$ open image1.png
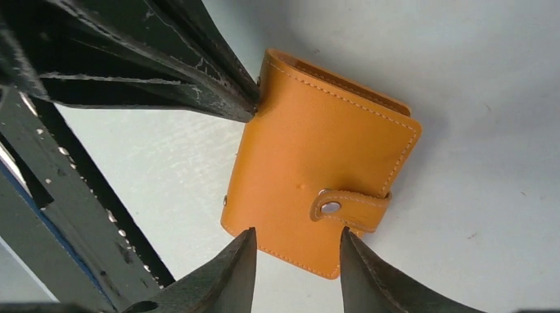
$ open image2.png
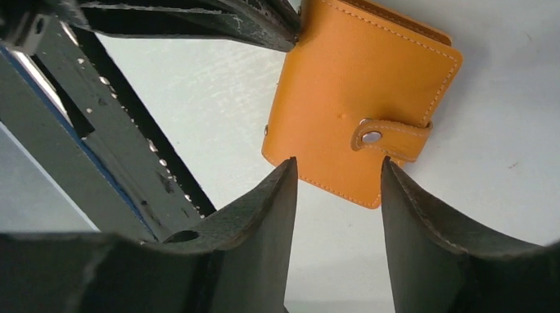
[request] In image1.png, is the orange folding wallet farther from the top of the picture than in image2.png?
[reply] Yes.
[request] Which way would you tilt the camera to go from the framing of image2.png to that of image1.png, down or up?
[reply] Up.
